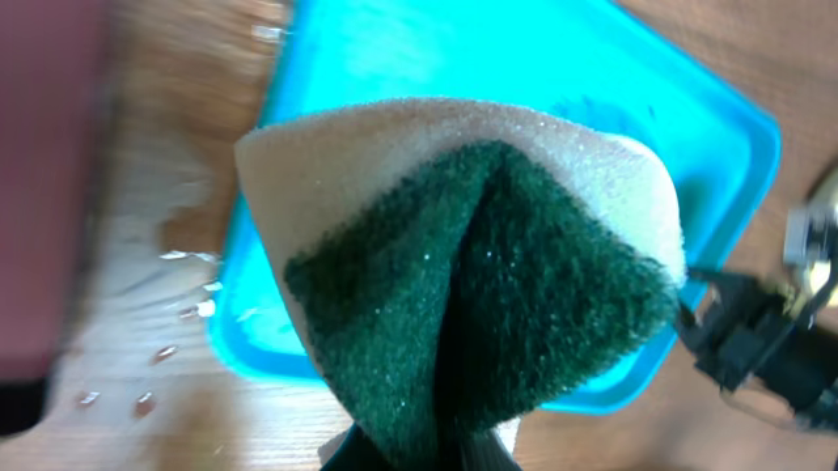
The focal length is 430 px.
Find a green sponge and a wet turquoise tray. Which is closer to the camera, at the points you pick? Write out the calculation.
Green sponge: at (478, 298), depth ≈ 6.6 cm
Wet turquoise tray: at (559, 58), depth ≈ 27.6 cm
Depths: 6.6 < 27.6
Answer: green sponge
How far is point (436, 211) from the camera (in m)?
0.061
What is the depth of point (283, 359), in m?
0.291
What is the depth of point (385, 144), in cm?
6.4
